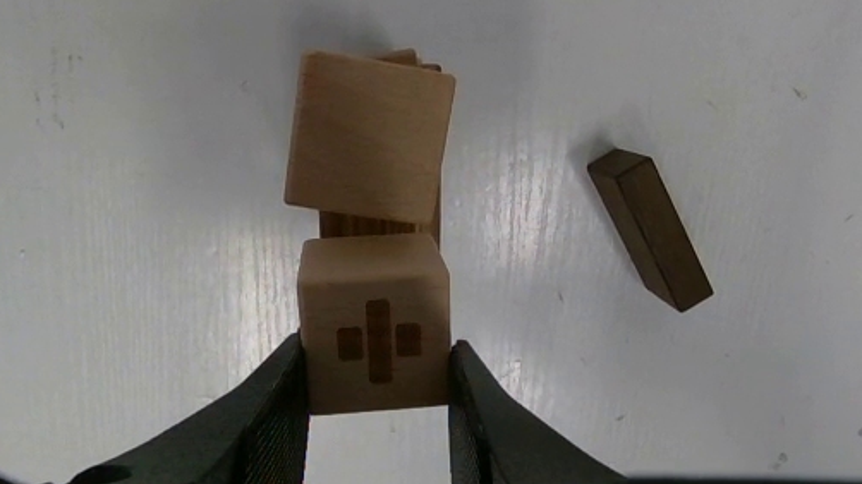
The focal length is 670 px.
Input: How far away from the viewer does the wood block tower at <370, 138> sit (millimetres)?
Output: I'd say 128 millimetres.
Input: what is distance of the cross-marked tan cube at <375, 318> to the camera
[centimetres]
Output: Maybe 13.1 centimetres.
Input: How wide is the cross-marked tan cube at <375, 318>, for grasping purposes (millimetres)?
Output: I'd estimate 29 millimetres.
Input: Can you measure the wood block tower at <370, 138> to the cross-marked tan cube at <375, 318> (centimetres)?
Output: It comes to 3.5 centimetres.
